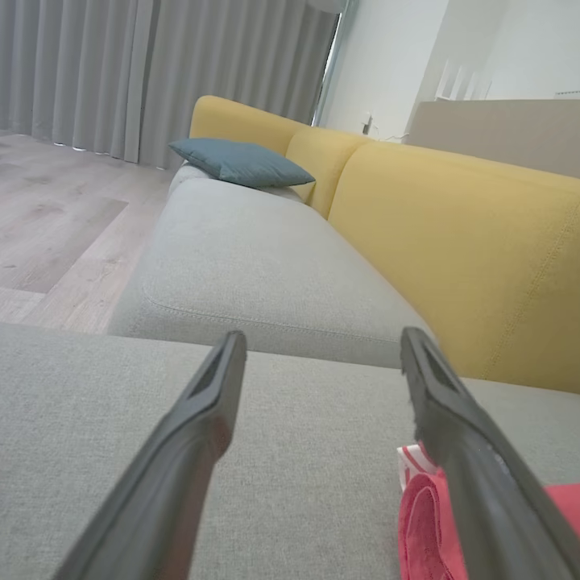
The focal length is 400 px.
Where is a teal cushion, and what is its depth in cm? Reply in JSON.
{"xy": [243, 163], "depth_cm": 158.4}
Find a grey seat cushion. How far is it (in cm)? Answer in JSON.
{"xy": [250, 268], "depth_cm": 69.8}
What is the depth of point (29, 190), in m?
1.869
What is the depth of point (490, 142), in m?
1.262
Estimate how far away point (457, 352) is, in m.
0.752
